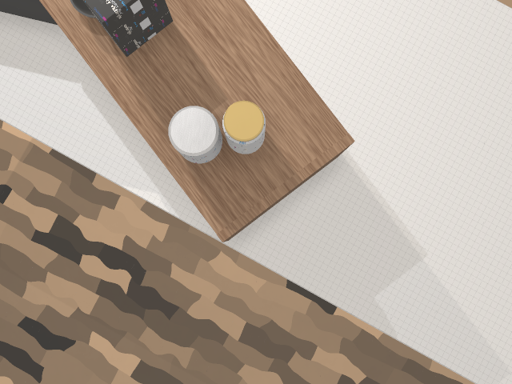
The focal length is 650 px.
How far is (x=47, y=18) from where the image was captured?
126.5 centimetres

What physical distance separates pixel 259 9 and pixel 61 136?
1.536 feet

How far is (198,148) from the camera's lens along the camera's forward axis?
94.0 centimetres

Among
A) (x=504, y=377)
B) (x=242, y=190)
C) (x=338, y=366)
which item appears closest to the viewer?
(x=242, y=190)

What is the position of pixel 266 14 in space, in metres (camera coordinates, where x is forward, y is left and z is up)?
(1.297, -0.020, 0.354)

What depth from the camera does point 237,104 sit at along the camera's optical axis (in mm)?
911

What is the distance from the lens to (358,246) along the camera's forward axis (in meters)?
1.27

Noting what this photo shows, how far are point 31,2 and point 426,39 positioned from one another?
75.8 cm

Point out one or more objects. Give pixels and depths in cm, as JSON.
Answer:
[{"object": "jar", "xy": [244, 126], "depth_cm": 90.9}]

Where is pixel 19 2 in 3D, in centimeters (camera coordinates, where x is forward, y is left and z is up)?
(119.2, 43.4, 34.9)

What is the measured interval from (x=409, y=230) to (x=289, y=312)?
0.94 m

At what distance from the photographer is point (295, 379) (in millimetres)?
2121

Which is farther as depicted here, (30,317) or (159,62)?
(30,317)

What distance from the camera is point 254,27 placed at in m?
1.06

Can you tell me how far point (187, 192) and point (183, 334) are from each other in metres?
1.19

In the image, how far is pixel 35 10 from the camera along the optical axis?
1227 millimetres

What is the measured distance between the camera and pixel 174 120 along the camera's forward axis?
942 mm

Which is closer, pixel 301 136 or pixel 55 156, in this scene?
pixel 301 136
